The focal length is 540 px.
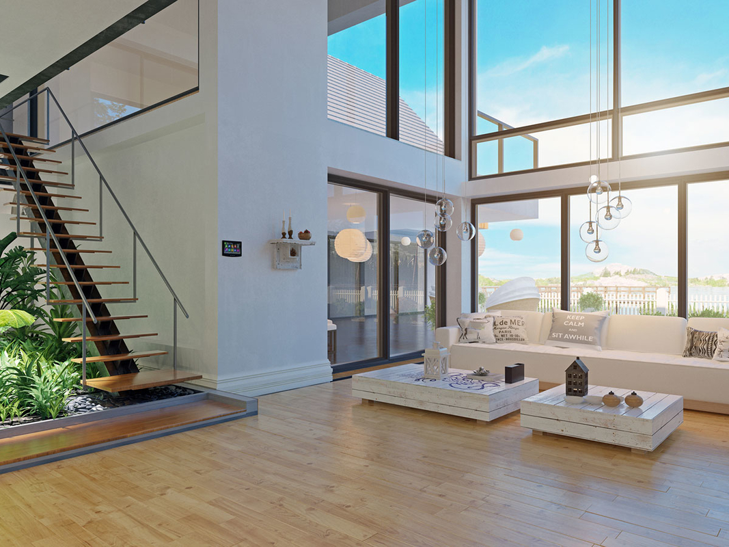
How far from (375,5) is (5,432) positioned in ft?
21.5

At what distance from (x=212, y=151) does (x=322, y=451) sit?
3136 millimetres

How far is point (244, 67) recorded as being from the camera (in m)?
5.55

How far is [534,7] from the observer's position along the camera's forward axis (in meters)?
7.66

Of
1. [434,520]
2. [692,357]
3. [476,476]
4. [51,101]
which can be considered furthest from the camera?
[51,101]

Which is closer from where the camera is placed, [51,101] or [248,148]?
[248,148]

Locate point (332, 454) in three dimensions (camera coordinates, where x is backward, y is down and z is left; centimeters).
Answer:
(-369, 123, 21)

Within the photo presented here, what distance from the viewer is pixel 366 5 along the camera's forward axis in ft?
24.4

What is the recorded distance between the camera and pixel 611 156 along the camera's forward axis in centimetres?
676

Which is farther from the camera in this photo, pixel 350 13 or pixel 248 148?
pixel 350 13

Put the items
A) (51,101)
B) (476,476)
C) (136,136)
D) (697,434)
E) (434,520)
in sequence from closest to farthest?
(434,520)
(476,476)
(697,434)
(136,136)
(51,101)

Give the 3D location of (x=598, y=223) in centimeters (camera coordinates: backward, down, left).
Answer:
(-403, -38, -179)

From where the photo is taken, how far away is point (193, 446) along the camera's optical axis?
3.98 metres

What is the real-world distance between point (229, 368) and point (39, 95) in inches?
197

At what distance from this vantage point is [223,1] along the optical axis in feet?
17.7

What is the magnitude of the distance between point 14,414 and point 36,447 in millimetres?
687

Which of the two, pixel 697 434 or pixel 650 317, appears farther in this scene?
pixel 650 317

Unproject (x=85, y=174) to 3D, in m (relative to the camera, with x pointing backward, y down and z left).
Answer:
(-7.30, -1.30, 3.63)

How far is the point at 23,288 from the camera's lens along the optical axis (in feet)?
22.0

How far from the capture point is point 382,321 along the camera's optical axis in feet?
24.3

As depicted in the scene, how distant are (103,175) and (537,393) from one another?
5.88 meters

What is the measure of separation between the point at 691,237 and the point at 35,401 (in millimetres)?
6887

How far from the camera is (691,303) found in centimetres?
626
